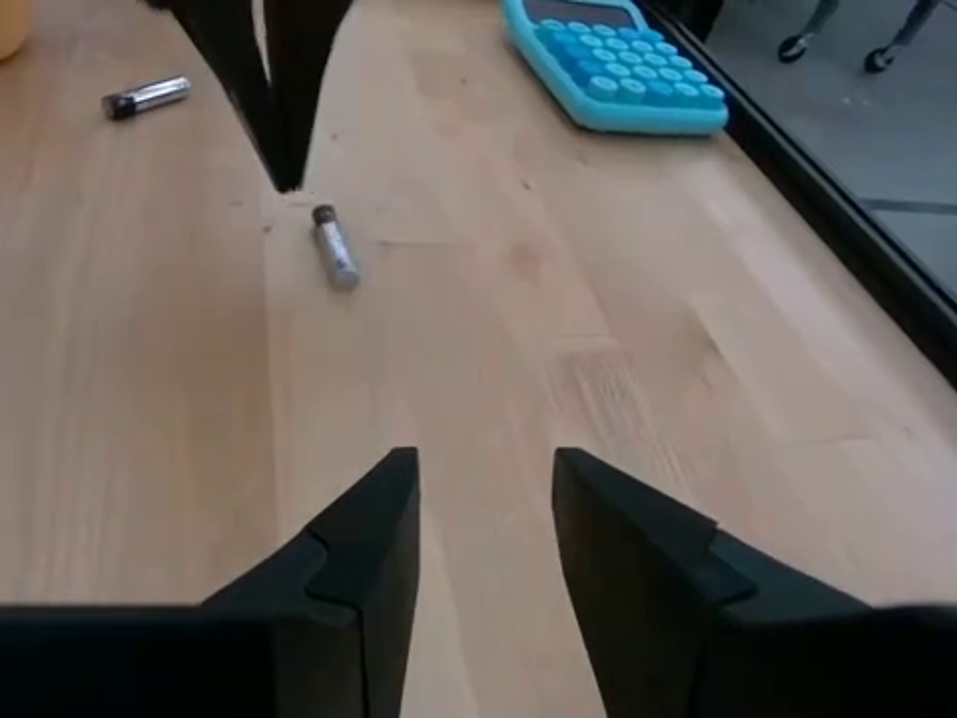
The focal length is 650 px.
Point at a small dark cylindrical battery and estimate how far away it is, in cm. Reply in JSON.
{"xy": [146, 98], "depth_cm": 31.0}
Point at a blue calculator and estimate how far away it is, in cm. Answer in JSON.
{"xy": [629, 88], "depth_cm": 37.2}
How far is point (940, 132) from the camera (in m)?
2.821
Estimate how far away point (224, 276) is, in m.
0.248
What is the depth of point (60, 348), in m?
0.212
